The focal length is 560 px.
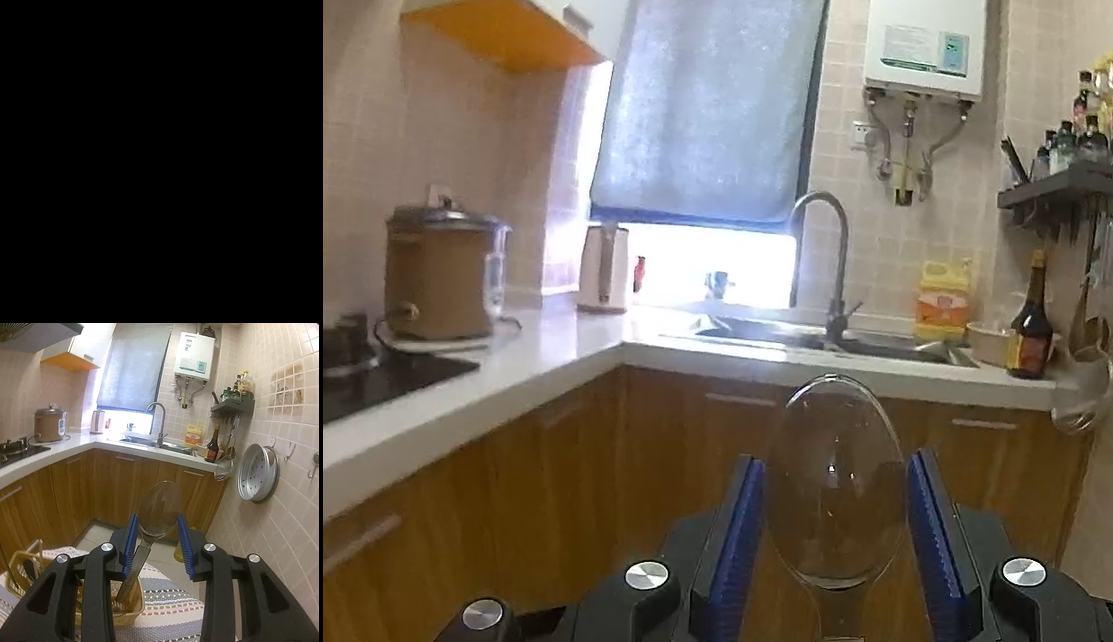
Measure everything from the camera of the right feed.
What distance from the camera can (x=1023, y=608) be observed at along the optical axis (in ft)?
0.203

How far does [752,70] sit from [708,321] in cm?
78.0

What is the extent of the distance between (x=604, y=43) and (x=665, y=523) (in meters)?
1.215

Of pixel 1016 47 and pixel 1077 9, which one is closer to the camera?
pixel 1077 9

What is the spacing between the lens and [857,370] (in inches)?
41.53

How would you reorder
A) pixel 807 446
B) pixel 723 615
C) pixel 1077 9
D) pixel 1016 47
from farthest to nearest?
pixel 1016 47 > pixel 1077 9 > pixel 807 446 > pixel 723 615

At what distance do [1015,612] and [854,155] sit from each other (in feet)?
5.336

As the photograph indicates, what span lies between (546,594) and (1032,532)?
1018mm

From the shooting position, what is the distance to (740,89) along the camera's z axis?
1607 millimetres

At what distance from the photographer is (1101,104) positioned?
2.913ft

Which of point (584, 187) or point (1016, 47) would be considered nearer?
point (1016, 47)

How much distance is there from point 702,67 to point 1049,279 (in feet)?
3.932

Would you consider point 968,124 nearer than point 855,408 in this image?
No

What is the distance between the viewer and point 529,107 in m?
1.501

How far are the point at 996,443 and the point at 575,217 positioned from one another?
52.75 inches

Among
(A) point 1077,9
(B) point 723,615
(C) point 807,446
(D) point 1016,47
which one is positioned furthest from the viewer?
(D) point 1016,47

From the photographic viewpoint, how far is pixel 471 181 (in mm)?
1420

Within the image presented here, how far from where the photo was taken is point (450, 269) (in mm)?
965

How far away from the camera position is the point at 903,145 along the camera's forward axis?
1.497 metres

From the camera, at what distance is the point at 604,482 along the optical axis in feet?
3.768

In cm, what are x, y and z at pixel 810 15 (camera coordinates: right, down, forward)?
(24.7, -95.9, 153.2)

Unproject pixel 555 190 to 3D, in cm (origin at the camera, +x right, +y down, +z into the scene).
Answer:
(-48.8, -37.1, 154.5)

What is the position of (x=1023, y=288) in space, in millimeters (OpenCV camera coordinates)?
(802, -88, 1304)
